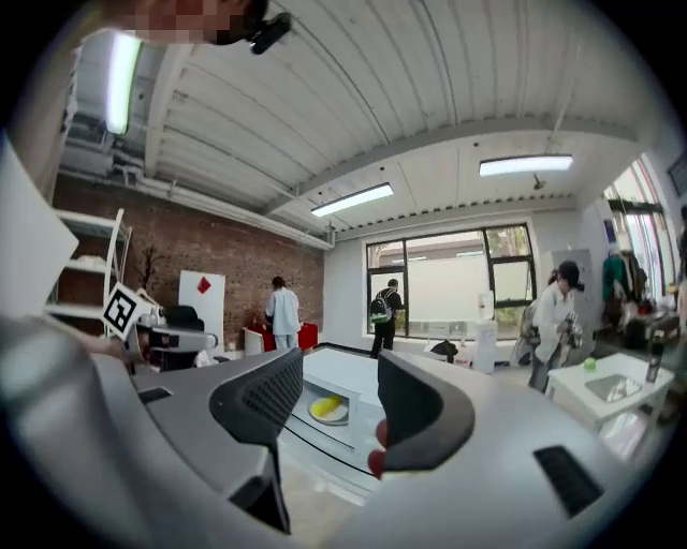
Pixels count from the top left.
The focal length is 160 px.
<question>Check which of the microwave at pixel [349, 391] and the spot at [464, 171] is farther from the camera.</question>
<answer>spot at [464, 171]</answer>
<question>The spot at [274, 238]: how much farther than the spot at [278, 210] (meters)? Just the number.</question>
<answer>0.6</answer>
<question>Which object, the spot at [312, 142] or the spot at [351, 203], has more distance to the camera?</question>
<answer>spot at [351, 203]</answer>
<question>What's the range from the camera to the spot at [487, 297] (meters)? Just the number.</question>
<answer>2.0</answer>
